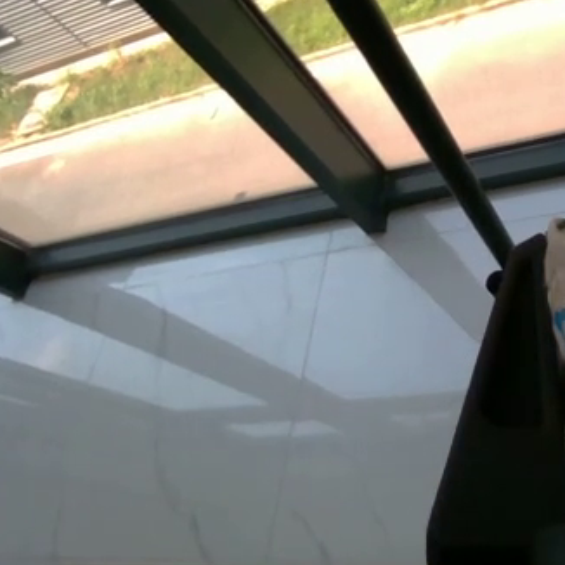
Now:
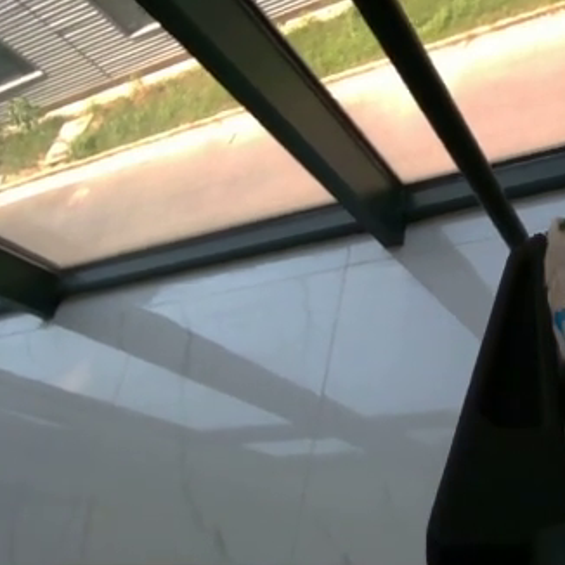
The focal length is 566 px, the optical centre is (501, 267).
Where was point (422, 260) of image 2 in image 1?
[404, 248]
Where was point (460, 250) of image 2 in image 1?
[443, 238]
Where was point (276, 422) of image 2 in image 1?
[254, 405]
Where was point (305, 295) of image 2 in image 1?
[286, 278]
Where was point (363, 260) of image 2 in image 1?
[344, 246]
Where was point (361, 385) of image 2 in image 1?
[340, 371]
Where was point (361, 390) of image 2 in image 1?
[340, 376]
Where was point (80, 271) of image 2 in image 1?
[53, 250]
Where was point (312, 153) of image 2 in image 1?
[294, 135]
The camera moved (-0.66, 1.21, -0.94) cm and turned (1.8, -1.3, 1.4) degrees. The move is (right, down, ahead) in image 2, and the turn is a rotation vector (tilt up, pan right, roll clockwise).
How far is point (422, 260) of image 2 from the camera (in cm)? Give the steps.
Match in image 1: (404, 248)
Lens distortion: small
Corrected for the turn = (404, 248) rotated by (-1.8, 1.3, -1.4) degrees = (417, 268)
Disparity in y = 268 - 260 = 8 px, too small to triangulate
Estimated depth ≈ 125.1 cm
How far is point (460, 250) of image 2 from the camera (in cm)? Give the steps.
Match in image 1: (443, 238)
Lens distortion: small
Corrected for the turn = (443, 238) rotated by (-1.8, 1.3, -1.4) degrees = (456, 257)
Disparity in y = 257 - 250 = 7 px, too small to triangulate
Estimated depth ≈ 123.0 cm
